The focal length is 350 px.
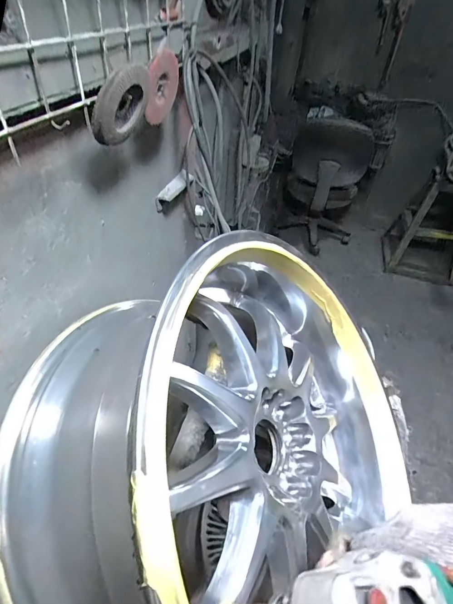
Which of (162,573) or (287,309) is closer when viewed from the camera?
(162,573)

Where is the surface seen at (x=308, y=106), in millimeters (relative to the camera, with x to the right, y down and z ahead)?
(379, -896, 1607)

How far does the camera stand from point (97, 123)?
397 millimetres

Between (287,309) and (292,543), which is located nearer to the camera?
(292,543)

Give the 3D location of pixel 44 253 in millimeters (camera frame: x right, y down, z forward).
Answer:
(-238, -63, 457)

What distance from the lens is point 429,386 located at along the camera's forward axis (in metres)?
1.472

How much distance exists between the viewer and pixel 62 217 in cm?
46.8

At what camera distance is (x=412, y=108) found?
147.0cm

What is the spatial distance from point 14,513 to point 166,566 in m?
0.221

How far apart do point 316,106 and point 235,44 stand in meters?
0.892

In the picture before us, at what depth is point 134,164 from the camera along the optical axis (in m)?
0.592

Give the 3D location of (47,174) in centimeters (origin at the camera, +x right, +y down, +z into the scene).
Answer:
(-21.5, -15.4, 42.2)

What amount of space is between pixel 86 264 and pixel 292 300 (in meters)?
0.328

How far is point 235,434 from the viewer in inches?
14.24

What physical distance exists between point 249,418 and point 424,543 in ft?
0.572

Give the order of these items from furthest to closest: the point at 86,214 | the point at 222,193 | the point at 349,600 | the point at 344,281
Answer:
the point at 344,281, the point at 222,193, the point at 86,214, the point at 349,600

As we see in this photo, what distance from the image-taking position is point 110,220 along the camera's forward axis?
0.577m

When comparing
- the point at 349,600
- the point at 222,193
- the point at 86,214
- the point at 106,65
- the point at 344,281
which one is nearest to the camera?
the point at 349,600

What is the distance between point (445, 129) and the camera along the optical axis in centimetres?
147.4

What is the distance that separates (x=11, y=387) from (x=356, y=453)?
0.517 meters

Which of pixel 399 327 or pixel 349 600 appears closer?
pixel 349 600

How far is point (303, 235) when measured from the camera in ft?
6.959

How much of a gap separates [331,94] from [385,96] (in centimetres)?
30.1
